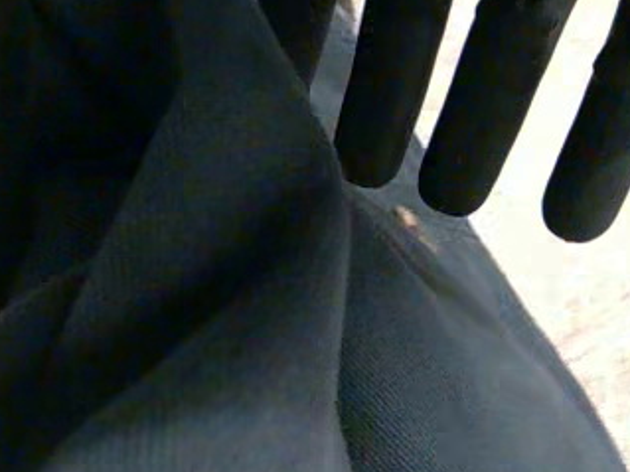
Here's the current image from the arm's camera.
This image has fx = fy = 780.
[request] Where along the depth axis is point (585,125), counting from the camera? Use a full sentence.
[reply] The image puts point (585,125) at a depth of 12.5cm.
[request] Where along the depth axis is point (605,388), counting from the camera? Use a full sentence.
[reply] The image puts point (605,388) at a depth of 62.0cm.
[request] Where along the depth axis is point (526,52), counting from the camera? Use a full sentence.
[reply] The image puts point (526,52) at a depth of 12.5cm.
